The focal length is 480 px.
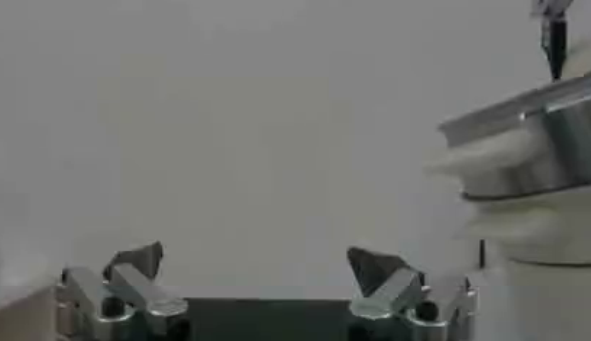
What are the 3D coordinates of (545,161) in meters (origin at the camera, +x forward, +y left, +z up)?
(0.382, -0.184, 0.008)

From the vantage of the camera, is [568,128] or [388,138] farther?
[388,138]

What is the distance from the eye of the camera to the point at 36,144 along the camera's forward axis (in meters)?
0.665

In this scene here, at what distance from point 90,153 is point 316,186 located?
0.337 metres

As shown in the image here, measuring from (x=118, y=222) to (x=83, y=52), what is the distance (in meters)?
0.256

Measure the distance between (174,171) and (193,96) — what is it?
114mm

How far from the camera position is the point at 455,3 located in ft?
2.436

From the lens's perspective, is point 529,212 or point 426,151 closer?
point 529,212

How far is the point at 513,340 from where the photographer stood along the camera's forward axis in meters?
0.508

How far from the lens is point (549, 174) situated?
0.384m

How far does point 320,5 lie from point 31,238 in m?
0.554

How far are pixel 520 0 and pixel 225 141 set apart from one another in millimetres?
496

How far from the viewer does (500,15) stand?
75.4 cm

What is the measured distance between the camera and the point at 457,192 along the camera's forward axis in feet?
2.443

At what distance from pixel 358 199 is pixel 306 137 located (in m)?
0.120

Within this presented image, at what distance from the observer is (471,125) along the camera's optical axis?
43.0 cm

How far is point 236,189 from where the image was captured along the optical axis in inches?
27.66

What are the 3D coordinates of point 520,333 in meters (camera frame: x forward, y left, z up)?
(0.502, -0.214, -0.155)

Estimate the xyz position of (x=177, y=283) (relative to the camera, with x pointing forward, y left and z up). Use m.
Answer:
(0.706, 0.176, -0.167)

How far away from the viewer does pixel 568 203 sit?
1.255ft
